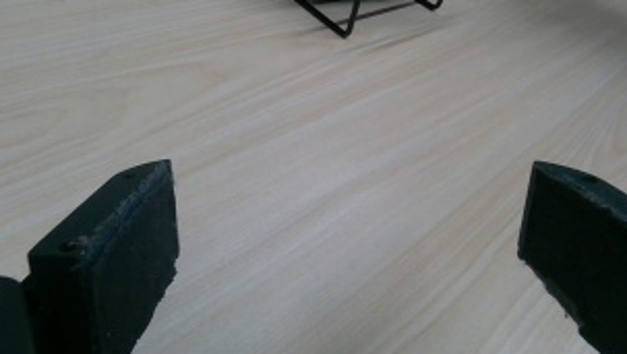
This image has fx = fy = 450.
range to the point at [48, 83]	21.3 centimeters
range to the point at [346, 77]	27.0 centimeters
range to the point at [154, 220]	8.7 centimeters
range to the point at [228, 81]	24.3 centimeters
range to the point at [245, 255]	17.7 centimeters
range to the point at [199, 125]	21.7 centimeters
